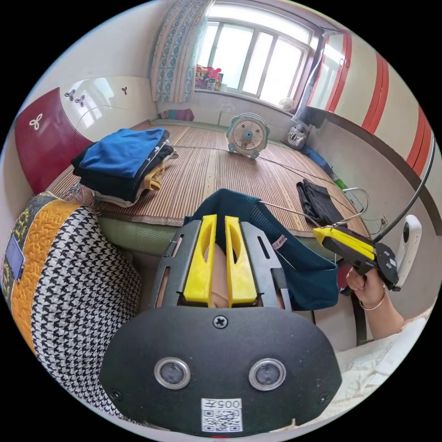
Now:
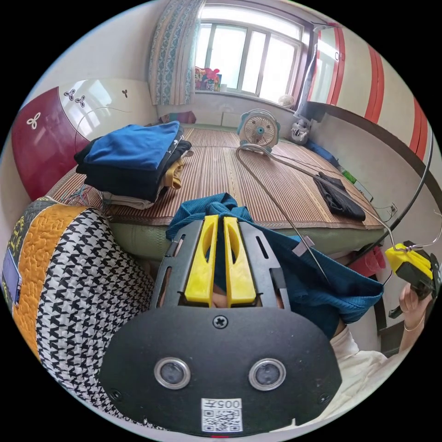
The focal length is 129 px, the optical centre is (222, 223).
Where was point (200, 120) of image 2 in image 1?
[197, 118]
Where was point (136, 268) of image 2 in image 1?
[118, 256]
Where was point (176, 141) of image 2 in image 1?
[158, 147]
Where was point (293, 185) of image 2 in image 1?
[272, 191]
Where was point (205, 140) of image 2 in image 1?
[196, 141]
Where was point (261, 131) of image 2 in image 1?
[250, 135]
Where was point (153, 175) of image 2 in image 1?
[131, 181]
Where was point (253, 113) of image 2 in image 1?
[244, 117]
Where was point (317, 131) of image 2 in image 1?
[315, 137]
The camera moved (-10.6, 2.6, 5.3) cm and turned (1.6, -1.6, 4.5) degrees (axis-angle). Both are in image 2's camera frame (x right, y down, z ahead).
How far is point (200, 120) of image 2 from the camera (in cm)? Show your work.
In image 1: (197, 118)
Lens distortion: too large to triangulate
Depth ≈ 145.1 cm
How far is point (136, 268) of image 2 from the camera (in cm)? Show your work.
In image 1: (118, 256)
Lens distortion: too large to triangulate
Depth ≈ 38.9 cm
